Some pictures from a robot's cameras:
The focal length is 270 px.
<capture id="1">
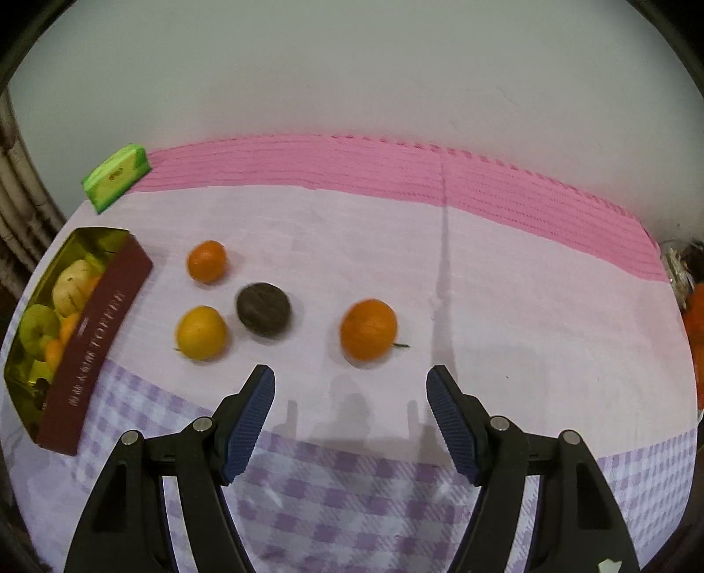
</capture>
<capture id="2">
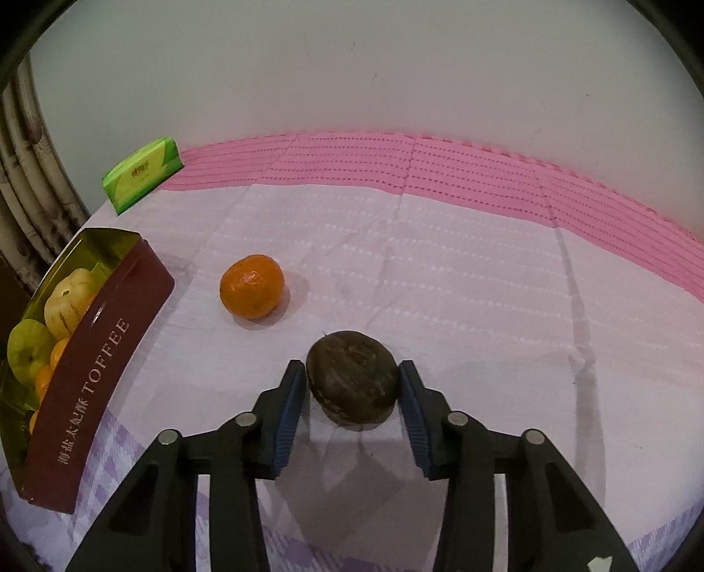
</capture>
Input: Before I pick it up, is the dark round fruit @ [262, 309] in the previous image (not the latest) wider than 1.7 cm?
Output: yes
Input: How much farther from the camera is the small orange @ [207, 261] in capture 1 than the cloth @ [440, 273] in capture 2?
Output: 3.7 cm
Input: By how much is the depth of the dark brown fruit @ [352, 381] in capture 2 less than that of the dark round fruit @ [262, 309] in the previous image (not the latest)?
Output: 7.6 cm
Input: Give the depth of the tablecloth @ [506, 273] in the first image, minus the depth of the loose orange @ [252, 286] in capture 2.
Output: 8.7 cm
